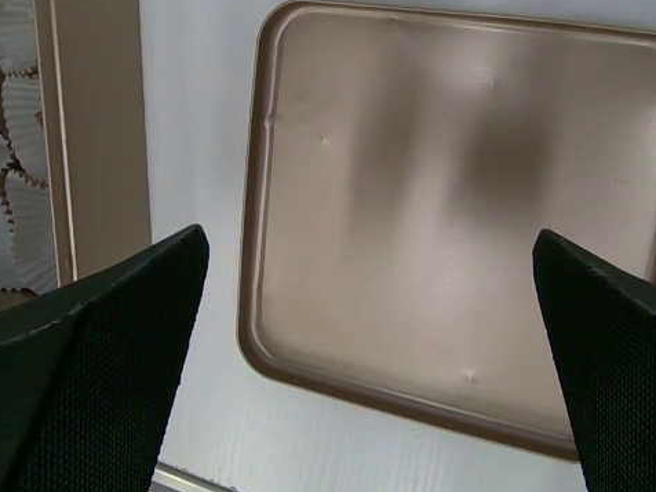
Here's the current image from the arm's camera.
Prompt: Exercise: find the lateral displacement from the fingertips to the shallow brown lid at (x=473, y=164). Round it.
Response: 4 cm right

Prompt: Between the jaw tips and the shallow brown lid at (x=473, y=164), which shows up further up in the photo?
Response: the shallow brown lid at (x=473, y=164)

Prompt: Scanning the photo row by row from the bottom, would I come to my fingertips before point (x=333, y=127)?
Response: yes

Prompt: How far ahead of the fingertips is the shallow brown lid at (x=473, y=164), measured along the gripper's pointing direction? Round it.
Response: about 7 cm

